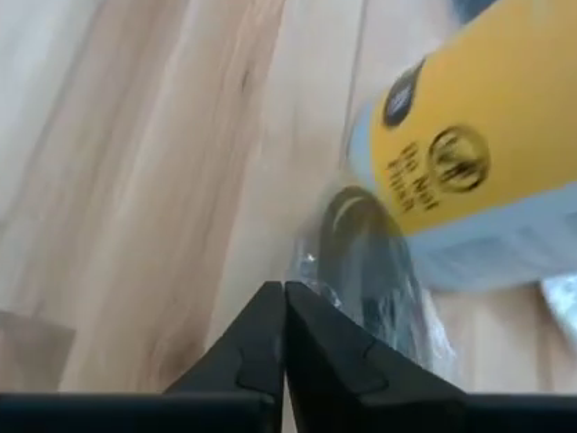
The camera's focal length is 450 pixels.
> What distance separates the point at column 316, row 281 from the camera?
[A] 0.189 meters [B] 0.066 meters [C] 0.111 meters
A
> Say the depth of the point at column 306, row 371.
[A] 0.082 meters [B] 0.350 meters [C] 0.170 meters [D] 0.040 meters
A
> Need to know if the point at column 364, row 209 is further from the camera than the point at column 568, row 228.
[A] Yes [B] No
A
